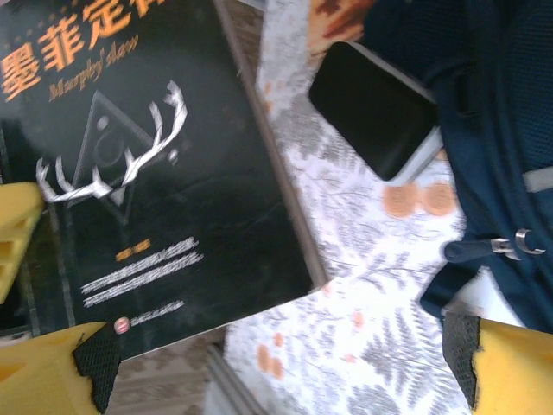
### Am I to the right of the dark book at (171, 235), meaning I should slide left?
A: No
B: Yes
B

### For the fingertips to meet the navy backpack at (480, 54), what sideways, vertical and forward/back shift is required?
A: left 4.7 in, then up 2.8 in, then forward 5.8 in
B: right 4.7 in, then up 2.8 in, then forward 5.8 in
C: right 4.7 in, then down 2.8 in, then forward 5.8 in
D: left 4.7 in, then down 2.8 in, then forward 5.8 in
B

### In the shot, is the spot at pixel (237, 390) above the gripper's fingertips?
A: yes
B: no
B

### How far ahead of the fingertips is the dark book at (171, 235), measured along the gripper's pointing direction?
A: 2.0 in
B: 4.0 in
A

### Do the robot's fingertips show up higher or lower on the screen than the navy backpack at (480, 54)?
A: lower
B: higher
A

